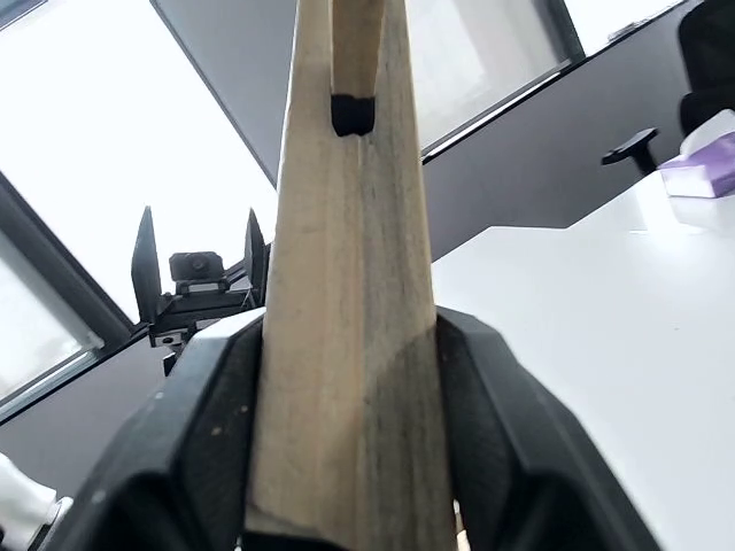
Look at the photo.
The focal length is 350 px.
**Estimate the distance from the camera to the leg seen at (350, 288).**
8.3 centimetres.

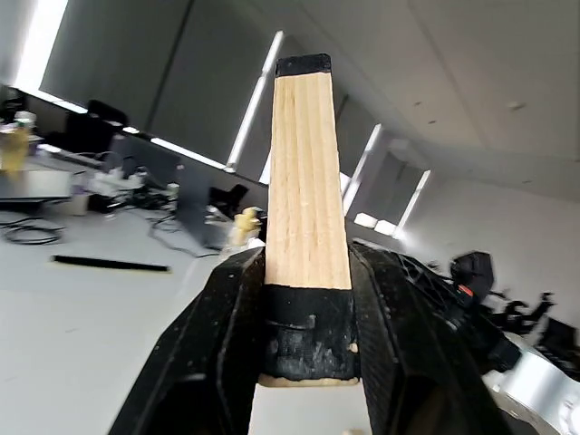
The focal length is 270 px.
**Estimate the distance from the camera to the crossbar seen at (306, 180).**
11.1 centimetres.

